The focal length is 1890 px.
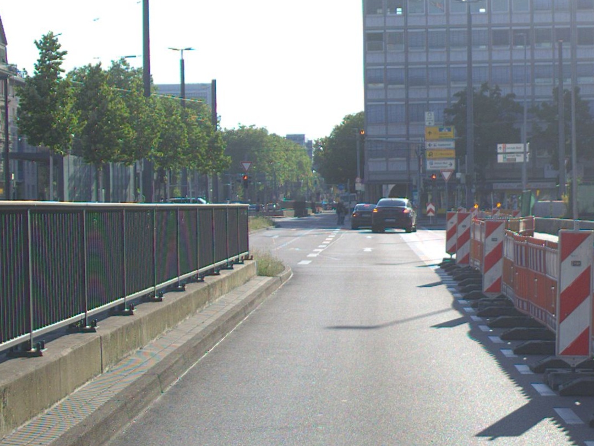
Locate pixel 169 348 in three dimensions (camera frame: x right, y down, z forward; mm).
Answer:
(-1150, 1128, 17164)

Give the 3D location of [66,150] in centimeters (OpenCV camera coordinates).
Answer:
(-735, -231, 6055)

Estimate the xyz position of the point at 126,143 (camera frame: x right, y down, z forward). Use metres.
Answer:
(-5.31, -2.47, 59.19)

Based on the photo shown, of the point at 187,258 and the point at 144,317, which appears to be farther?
the point at 187,258

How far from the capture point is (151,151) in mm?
69557

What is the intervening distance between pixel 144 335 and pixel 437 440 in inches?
194

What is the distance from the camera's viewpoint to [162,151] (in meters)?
69.4

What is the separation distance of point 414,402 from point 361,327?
28.4 feet

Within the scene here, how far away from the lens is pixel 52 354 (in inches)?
490

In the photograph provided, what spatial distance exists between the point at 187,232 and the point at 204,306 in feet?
2.81

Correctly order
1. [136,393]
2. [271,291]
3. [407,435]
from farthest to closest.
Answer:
[271,291] → [136,393] → [407,435]

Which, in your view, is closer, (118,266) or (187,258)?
(118,266)

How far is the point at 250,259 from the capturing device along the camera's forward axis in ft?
105

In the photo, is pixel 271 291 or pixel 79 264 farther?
pixel 271 291

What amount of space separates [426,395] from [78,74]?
35.7 m

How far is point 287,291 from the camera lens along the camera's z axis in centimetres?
3098

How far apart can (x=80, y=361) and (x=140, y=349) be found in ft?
11.3

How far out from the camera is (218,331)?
19.7 metres

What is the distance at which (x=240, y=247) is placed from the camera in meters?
29.2

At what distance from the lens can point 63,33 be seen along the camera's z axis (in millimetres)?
49660

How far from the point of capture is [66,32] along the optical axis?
163ft

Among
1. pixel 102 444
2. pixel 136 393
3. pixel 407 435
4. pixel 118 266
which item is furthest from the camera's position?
pixel 118 266

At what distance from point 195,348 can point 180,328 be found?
5.56ft
